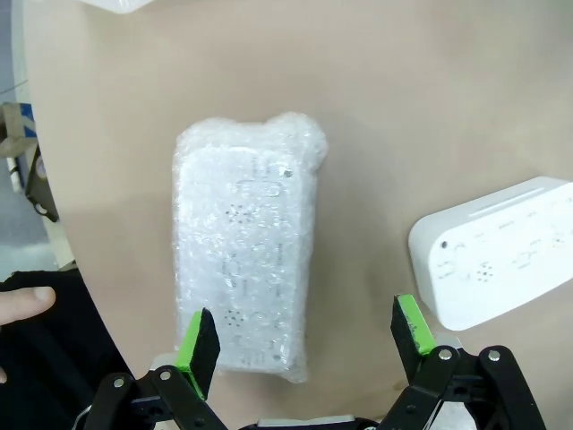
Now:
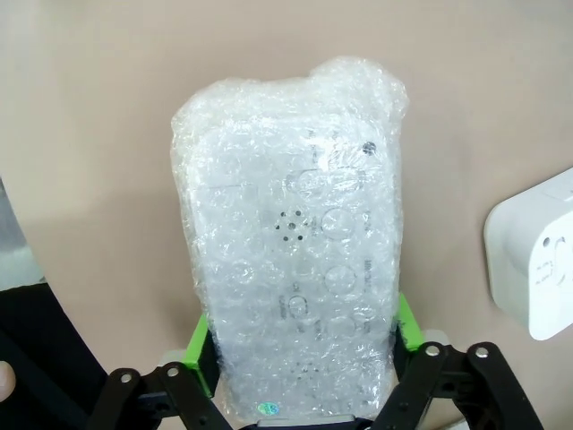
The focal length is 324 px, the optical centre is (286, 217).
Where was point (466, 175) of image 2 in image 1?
[392, 194]
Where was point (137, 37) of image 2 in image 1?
[157, 82]
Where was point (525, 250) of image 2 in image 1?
[427, 250]
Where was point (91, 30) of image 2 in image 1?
[124, 71]
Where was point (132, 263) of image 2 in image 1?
[142, 246]
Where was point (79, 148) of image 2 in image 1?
[110, 158]
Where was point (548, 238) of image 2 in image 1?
[446, 242]
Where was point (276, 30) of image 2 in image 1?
[253, 84]
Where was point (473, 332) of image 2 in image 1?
hidden
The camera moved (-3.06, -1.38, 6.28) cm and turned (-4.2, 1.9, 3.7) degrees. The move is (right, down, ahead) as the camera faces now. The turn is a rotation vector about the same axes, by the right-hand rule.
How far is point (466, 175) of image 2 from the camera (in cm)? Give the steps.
In image 1: (392, 194)
Lens distortion: too large to triangulate
Depth ~ 15.1 cm
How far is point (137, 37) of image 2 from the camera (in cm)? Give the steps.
In image 1: (157, 82)
Lens distortion: too large to triangulate
Depth ~ 14.2 cm
